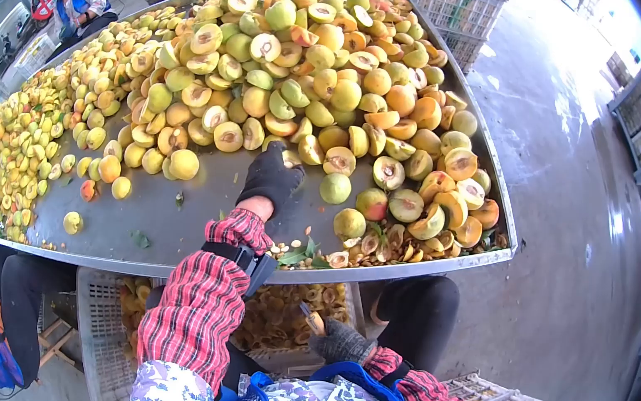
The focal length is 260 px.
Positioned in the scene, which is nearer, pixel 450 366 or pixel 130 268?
pixel 130 268

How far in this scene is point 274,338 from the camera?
59.0 centimetres

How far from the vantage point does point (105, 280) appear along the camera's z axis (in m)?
0.63

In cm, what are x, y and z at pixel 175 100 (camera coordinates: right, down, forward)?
(-32.5, -23.1, 48.5)

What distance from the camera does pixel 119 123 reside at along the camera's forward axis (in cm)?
56.8

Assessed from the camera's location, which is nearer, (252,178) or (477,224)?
(252,178)

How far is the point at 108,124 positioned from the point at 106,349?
750mm

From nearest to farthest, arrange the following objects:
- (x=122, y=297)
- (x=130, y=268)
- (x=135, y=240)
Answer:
(x=130, y=268)
(x=135, y=240)
(x=122, y=297)

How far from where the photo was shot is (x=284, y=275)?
383 millimetres

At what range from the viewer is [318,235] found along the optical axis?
1.482 feet

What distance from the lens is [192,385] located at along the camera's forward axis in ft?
0.55

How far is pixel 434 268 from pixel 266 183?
0.30 meters

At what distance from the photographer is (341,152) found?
1.504ft

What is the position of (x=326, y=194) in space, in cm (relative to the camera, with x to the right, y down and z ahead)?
(1.0, -1.2, 45.7)

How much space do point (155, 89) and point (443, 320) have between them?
679 millimetres

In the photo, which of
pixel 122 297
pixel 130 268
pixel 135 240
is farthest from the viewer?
pixel 122 297

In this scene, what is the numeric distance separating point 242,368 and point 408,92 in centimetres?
67.9

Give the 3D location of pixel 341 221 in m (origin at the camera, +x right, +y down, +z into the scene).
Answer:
(0.036, 0.035, 0.429)

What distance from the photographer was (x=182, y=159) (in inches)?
17.34

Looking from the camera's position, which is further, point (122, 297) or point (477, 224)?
point (122, 297)

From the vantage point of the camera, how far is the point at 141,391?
13.9 centimetres

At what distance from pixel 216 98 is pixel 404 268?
0.48 m

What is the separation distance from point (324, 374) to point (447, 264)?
0.861 feet
